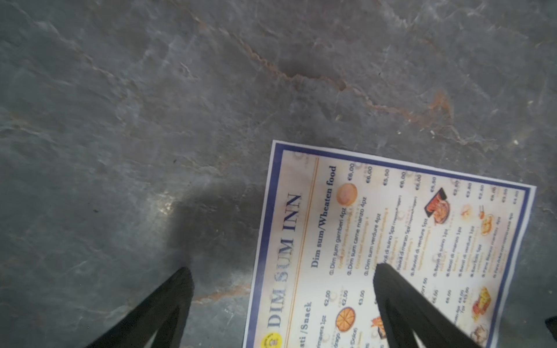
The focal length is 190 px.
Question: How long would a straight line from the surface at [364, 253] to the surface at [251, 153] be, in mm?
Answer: 93 mm

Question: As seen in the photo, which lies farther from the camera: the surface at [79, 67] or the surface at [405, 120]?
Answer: the surface at [405, 120]

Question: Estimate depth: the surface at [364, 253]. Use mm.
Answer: 125 mm

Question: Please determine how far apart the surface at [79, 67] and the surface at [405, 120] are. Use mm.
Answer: 168 mm

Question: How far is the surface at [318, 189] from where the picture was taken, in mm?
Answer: 113 mm

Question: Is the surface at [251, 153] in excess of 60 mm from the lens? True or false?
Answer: true

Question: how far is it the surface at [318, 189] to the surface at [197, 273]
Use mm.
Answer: 80 mm

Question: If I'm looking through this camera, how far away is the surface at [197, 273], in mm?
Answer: 105 mm

